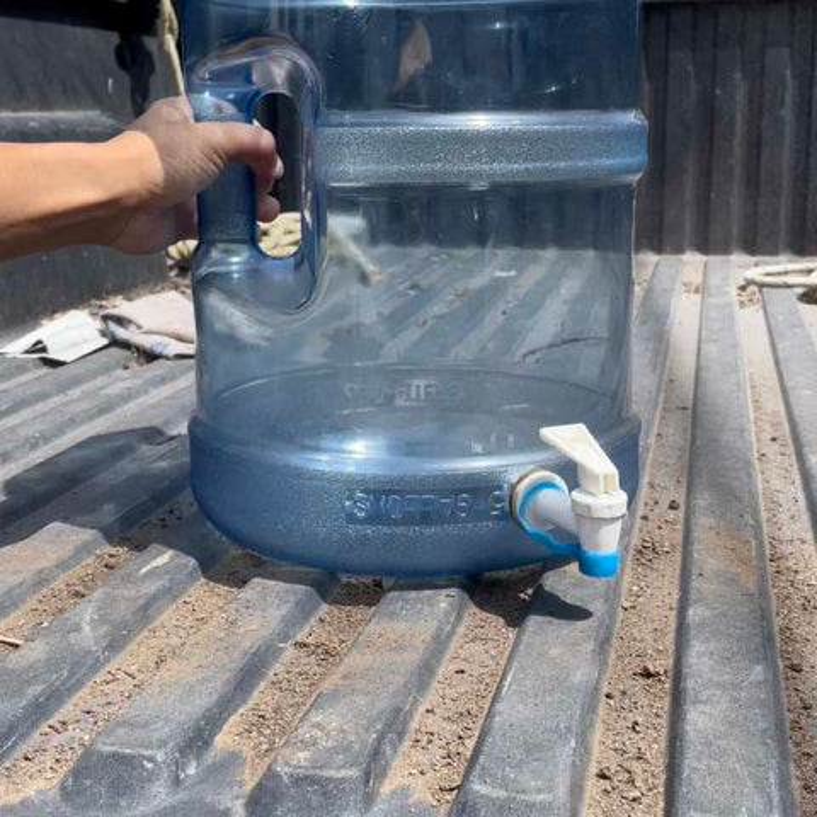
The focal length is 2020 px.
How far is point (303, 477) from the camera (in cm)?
117.7
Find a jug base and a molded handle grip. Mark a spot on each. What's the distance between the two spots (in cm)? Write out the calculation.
Jug base: at (371, 494), depth ~ 116.4 cm
Molded handle grip: at (239, 186), depth ~ 125.3 cm
Offset across the image ~ 20.5 cm
Depth offset = 125.3 - 116.4 = 8.9 cm
Distance = sqrt(offset across the image**2 + depth offset**2) = sqrt(20.5**2 + 8.9**2) = 22.3 cm
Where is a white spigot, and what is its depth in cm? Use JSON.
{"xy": [577, 504], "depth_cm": 109.2}
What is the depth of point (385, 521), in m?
1.163
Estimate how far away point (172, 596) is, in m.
1.179
